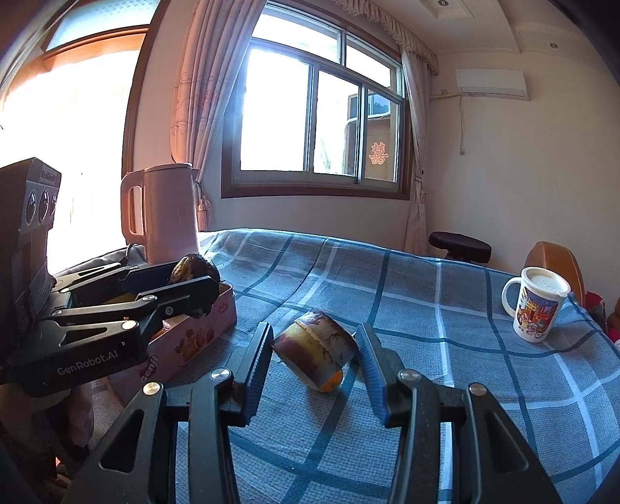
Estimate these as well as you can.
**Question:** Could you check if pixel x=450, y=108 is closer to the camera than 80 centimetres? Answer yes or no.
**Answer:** no

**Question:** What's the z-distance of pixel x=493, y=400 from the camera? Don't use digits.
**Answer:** five centimetres

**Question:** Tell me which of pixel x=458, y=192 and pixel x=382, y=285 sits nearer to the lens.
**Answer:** pixel x=382, y=285

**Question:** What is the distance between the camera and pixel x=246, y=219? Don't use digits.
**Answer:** one hundred thirty-two centimetres

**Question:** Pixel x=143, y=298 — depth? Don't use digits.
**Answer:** ten centimetres

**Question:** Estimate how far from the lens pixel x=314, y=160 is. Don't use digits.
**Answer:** one hundred fifty-nine centimetres

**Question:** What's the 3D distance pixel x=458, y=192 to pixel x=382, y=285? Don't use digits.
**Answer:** two hundred twenty-nine centimetres

